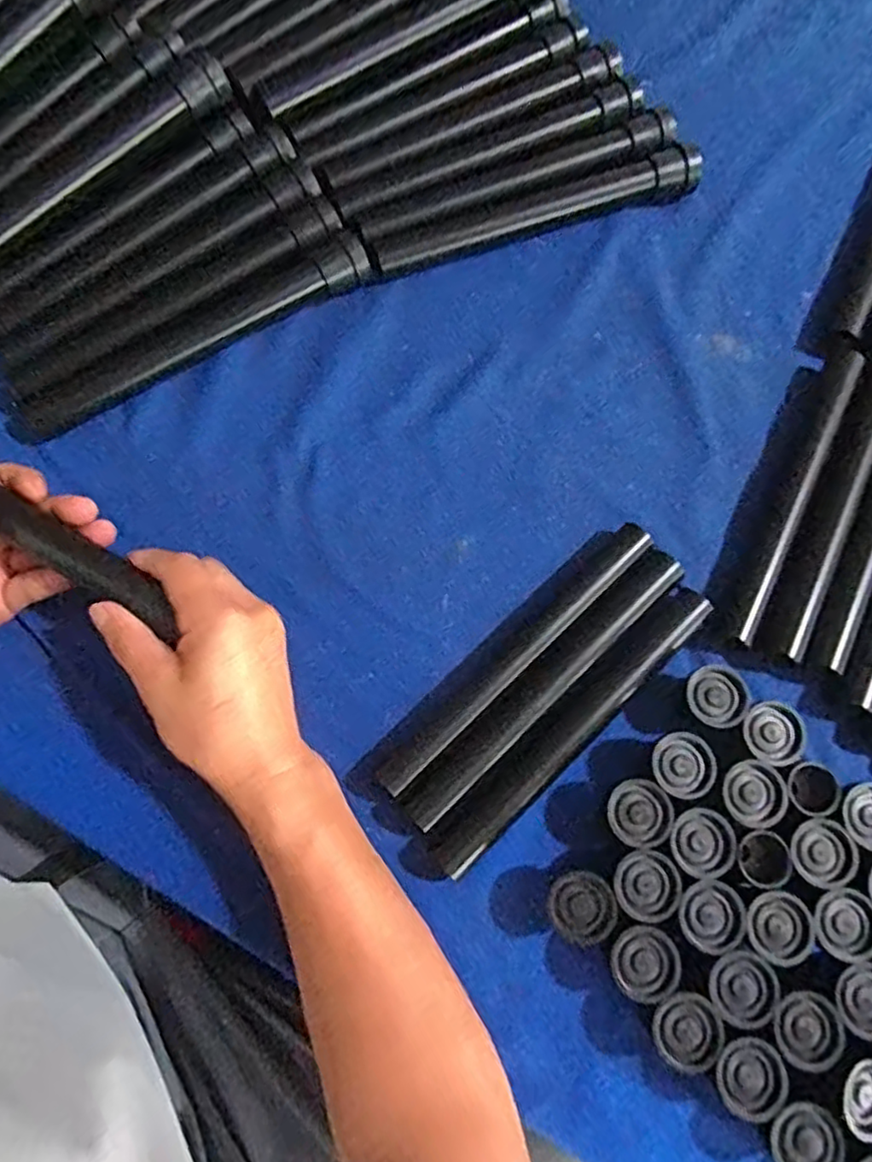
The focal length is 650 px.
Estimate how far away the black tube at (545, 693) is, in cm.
39.2
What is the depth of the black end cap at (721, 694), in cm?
38.5
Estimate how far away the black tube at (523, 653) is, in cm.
40.3
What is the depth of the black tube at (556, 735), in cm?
38.9
